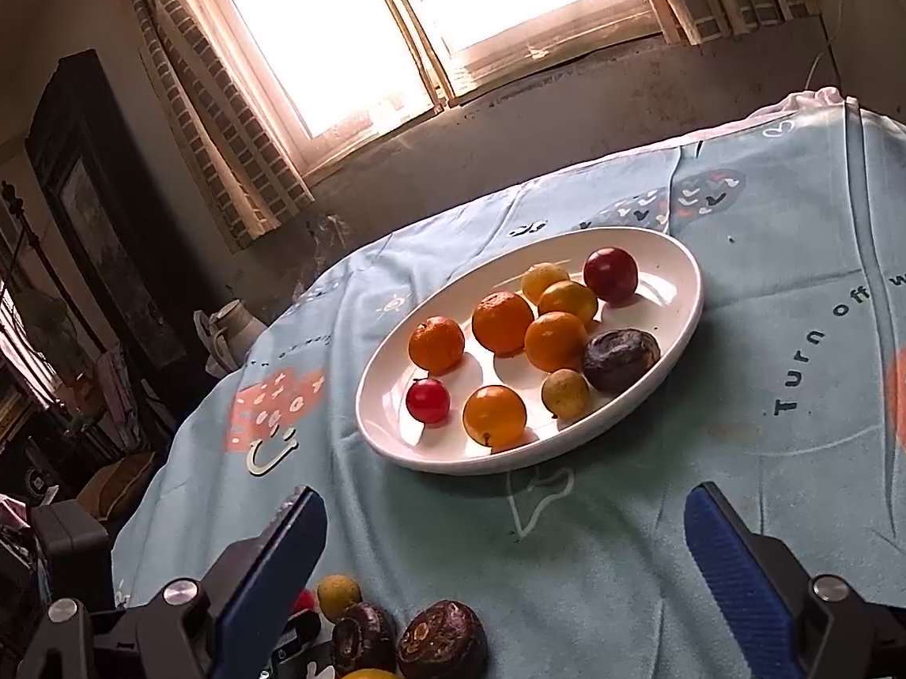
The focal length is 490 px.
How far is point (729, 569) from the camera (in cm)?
8.6
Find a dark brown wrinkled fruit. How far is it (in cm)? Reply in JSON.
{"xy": [443, 650], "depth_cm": 17.3}
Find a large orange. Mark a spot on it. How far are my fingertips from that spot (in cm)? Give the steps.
Where the fingertips would meet: pixel (513, 492), depth ≈ 12.9 cm
Large orange: pixel (500, 318), depth ≈ 34.3 cm
Ahead = object depth − fingertip depth = 34.3 − 12.9 = 21.4 cm
Right of the fingertips ≈ -0.8 cm
Down from the fingertips ≈ -6.5 cm
Straight-line distance = √(ahead² + right² + down²) = √(21.4² + (-0.8)² + (-6.5)²) = 22.4 cm
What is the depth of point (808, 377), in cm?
21.1
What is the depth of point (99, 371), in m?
1.597
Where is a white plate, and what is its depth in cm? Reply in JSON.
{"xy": [666, 303], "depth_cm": 31.6}
